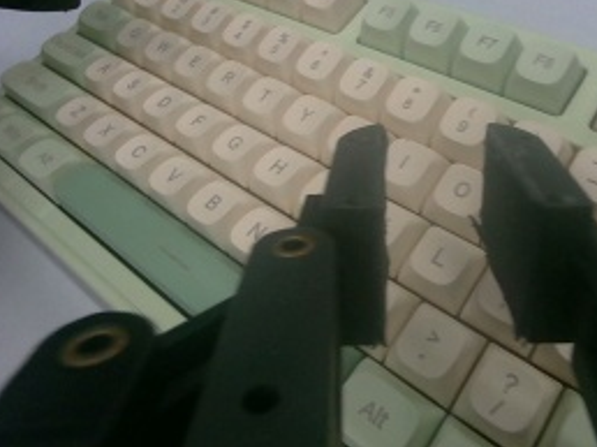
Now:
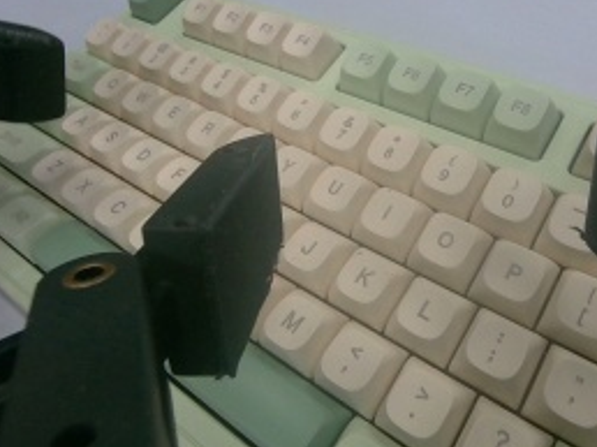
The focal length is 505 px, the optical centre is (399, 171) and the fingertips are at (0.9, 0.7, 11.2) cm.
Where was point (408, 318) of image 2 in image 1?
[422, 264]
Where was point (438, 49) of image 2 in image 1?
[458, 3]
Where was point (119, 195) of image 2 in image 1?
[139, 140]
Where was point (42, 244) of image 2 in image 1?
[65, 184]
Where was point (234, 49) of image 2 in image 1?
[255, 1]
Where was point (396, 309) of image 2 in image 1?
[410, 255]
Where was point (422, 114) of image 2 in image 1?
[442, 68]
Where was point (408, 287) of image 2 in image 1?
[423, 235]
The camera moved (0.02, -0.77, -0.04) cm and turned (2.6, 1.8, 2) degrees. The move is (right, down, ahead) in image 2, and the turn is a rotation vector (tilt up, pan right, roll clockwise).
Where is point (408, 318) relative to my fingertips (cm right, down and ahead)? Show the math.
Same point in image 1: (422, 264)
Lens distortion: small
Without the rotation = (422, 264) rotated by (-2.6, -1.8, -2) degrees = (410, 287)
Parallax in y = 287 - 318 = -31 px
Pixels from centre = 287 - 171 = 116 px
Depth = (focal length · move down - pixels from centre · move ahead) / parallax = (505 · (-0.77) - 116 · (-0.04)) / (-31) = (-388.85 - (-4.64)) / (-31) = -384.21 / (-31) = 12.4 cm
Right of the camera = (x - centre x) · depth / focal length = (408 - 399) · 12.4 / 505 = 0.2 cm
Down from the camera = (y - centre y) · depth / focal length = (318 - 171) · 12.4 / 505 = 3.6 cm
Offset = (right, down, depth) - fingertips = (0.2, 3.6, 12.4) - (0.9, 0.7, 11.2) = (-0.7, 2.9, 1.2) cm
Between the fingers? no
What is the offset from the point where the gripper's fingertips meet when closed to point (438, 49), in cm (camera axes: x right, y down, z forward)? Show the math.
Same point in image 1: (458, 3)
Lens distortion: small, but there's too little parallax to triangulate reliably
Estimated depth ≈ 22.8 cm
Right of the camera = (x - centre x) · depth / focal length = (438 - 399) · 22.8 / 505 = 1.8 cm
Down from the camera = (y - centre y) · depth / focal length = (49 - 171) · 22.8 / 505 = -5.5 cm
Offset = (right, down, depth) - fingertips = (1.8, -5.5, 22.8) - (0.9, 0.7, 11.2) = (0.9, -6.2, 11.6) cm
Between the fingers? no
